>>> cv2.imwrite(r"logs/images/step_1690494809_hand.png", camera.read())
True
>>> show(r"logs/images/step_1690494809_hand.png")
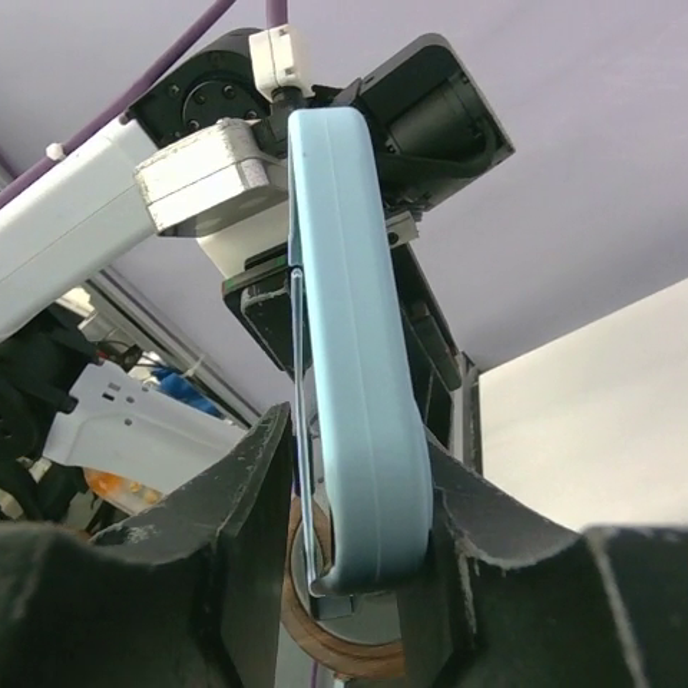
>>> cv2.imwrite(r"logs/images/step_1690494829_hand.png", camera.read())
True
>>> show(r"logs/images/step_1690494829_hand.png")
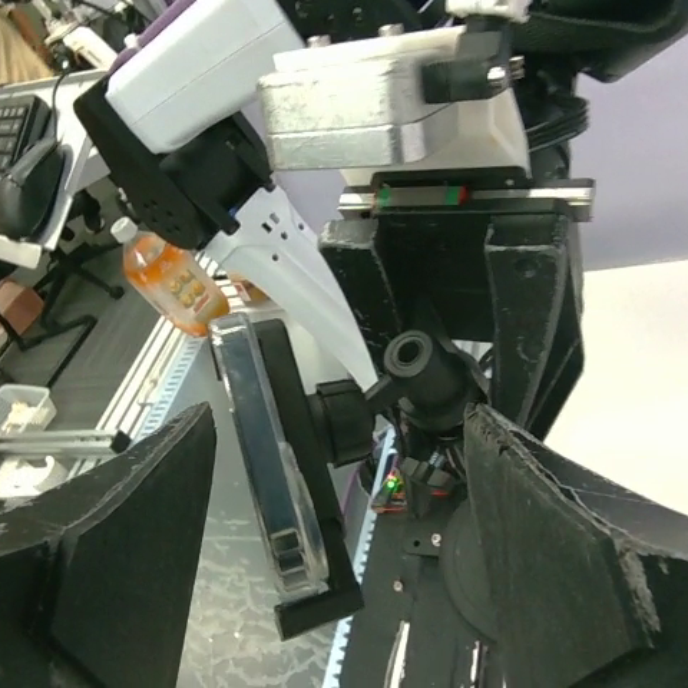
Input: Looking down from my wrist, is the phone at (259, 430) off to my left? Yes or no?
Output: Yes
